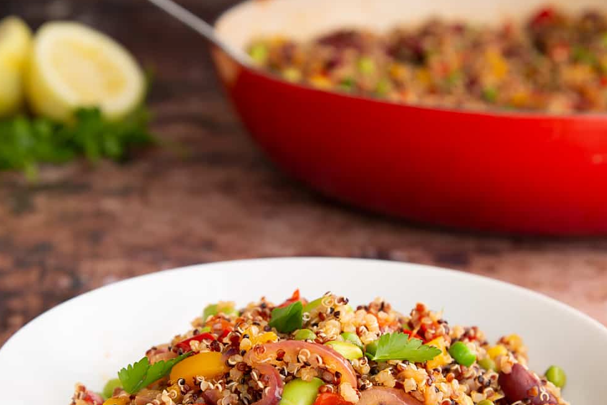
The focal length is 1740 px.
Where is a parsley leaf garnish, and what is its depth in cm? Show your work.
Location: (400, 348)
Opposite edges: (365, 347), (442, 352)
Apparent span = √((442 − 365)² + (352 − 347)²) = 77 px
True span ≈ 2.5 cm
Depth = focal length × true span / apparent span = 1740 × 2.5 / 77 = 56.5 cm
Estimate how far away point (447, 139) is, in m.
0.76
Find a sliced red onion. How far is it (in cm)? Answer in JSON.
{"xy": [378, 402], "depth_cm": 54.1}
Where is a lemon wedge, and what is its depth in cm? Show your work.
Location: (82, 73)
Opposite edges: (31, 59), (144, 90)
Apparent span = √((144 − 31)² + (90 − 59)²) = 117 px
True span ≈ 6.7 cm
Depth = focal length × true span / apparent span = 1740 × 6.7 / 117 = 99.6 cm
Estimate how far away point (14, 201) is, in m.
0.90
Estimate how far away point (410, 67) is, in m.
0.99
